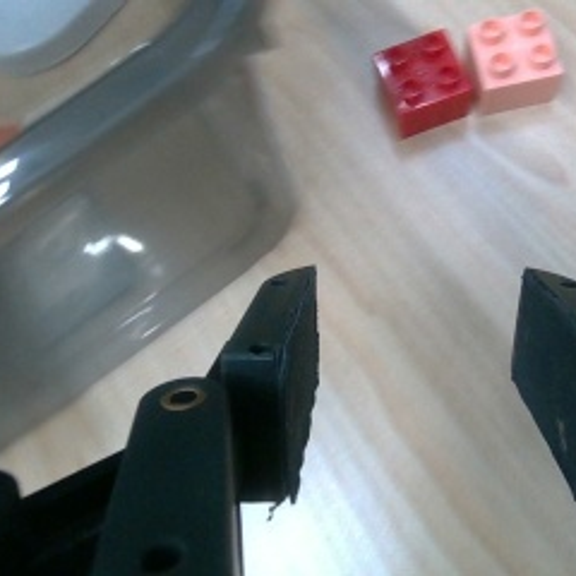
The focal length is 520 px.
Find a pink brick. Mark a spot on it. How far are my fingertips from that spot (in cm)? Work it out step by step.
Where the fingertips would meet: pixel (407, 317), depth: about 11.2 cm
Pink brick: pixel (514, 51), depth: about 20.8 cm
Ahead = object depth - fingertip depth = 20.8 - 11.2 = 9.6 cm
Right of the fingertips: about 5.1 cm
Down from the fingertips: about -10.1 cm
Total distance = sqrt(ahead^2 + right^2 + down^2) = sqrt(9.6^2 + 5.1^2 + (-10.1)^2) = 14.8 cm
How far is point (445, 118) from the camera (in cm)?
21.9
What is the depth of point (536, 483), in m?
0.186
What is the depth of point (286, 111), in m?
0.233
